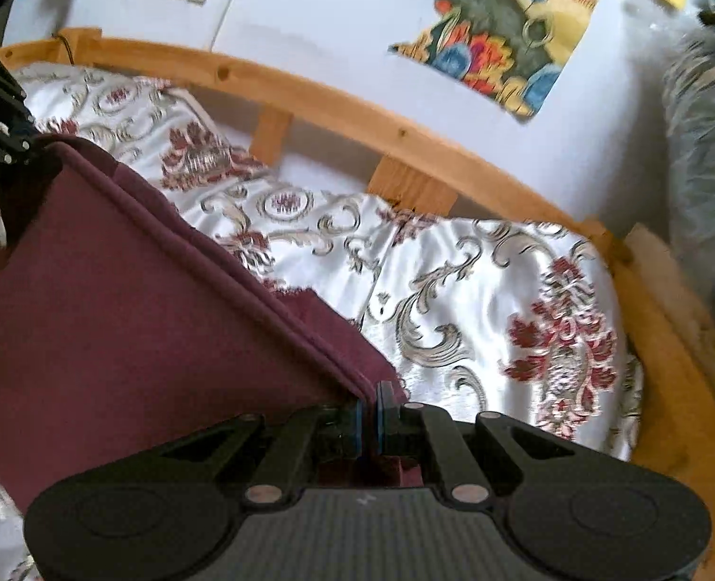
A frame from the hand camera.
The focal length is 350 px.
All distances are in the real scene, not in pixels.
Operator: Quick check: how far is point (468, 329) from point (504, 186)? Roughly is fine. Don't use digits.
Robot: Twenty-five centimetres.
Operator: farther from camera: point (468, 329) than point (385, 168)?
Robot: No.
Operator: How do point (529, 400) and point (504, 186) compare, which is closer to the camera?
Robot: Point (529, 400).
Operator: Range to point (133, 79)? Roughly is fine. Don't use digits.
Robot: Forty-one centimetres.
